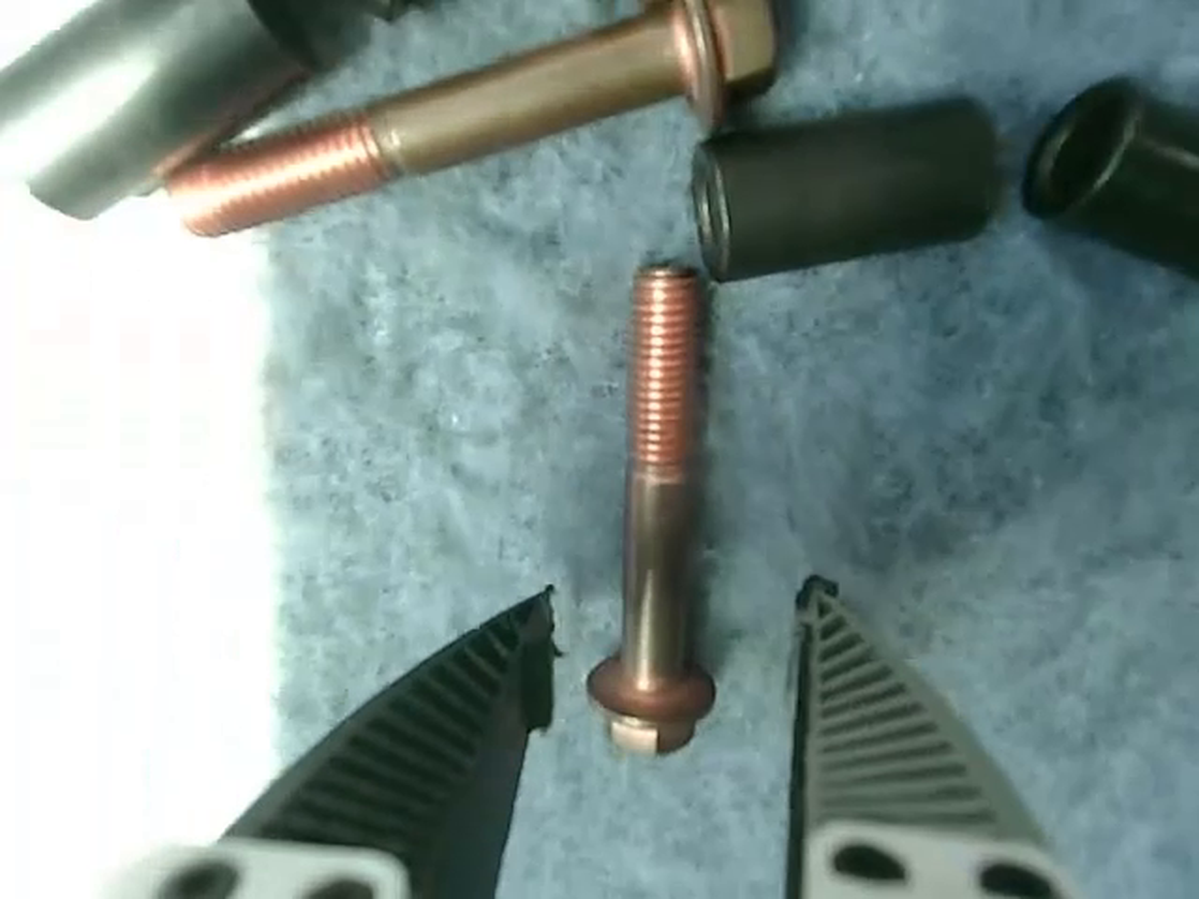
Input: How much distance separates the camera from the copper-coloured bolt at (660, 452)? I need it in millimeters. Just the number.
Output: 124
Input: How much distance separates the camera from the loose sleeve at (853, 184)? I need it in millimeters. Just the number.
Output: 100
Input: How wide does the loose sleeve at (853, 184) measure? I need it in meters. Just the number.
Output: 0.017
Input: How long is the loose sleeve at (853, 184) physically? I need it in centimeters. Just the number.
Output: 3.6
